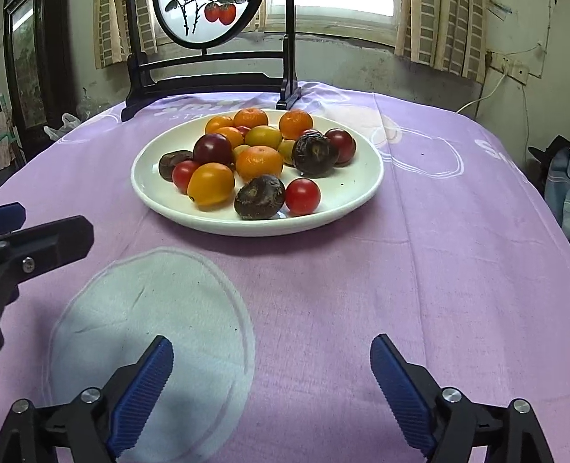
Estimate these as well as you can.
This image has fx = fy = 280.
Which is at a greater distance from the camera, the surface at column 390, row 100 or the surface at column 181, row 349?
the surface at column 390, row 100
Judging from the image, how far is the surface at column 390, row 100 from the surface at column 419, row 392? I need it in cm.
It's about 58.2 cm.
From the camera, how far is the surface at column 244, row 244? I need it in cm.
It's 21.6 cm away.
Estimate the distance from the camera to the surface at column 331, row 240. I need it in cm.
22.3 cm or so.
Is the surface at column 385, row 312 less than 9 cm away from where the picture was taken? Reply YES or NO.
NO
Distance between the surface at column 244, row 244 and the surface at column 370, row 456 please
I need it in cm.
Best guess: 17.1 cm.
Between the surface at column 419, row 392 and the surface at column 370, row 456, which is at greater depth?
The more distant is the surface at column 370, row 456.
